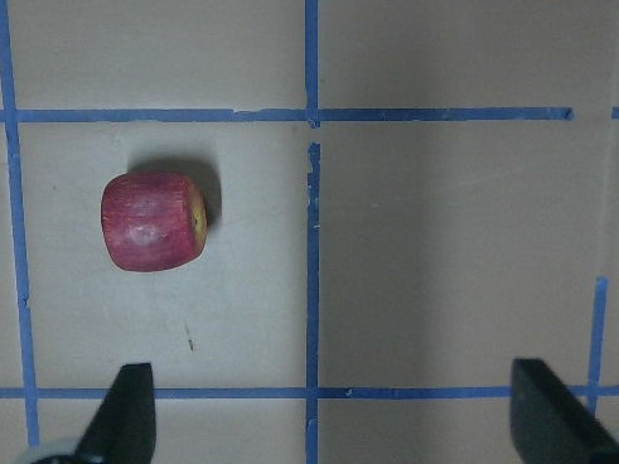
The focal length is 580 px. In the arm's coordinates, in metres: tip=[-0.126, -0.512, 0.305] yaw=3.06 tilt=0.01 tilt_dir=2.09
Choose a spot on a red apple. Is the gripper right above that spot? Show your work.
Red apple: at (154, 221)
Where the gripper would land: (298, 187)
Offset right in the image ~ -0.102 m
Offset up in the image ~ -0.011 m
Image right, in the arm's axes = (cos(yaw), sin(yaw)) = (cos(3.06), sin(3.06)) = (-0.997, 0.082)
Image up, in the arm's axes = (-sin(yaw), cos(yaw)) = (-0.082, -0.997)
Move = offset right * image right + offset up * image up = -0.102 * (-0.997, 0.082) + (-0.011) * (-0.082, -0.997) = (0.103, 0.003) m
New position = tip + move = (-0.126, -0.512) + (0.103, 0.003) = (-0.023, -0.509) m
Distance to move = sqrt(0.103**2 + 0.003**2) = 0.103 m
Lined up (within 0.02 m)? 0.103 >= 0.02, so no
